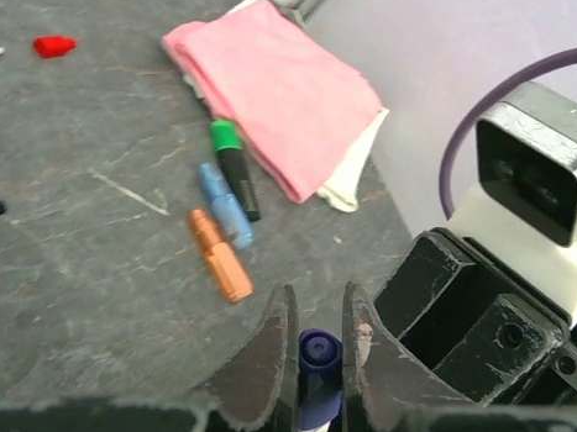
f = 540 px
Has the surface at (320,217) got more than 300 mm of space between it and the camera?
Yes
Has the surface at (145,300) got more than 780 mm of space between it and the camera?
No
Camera-wise, the surface at (178,357) or the surface at (299,147), which is closer?
surface at (178,357)
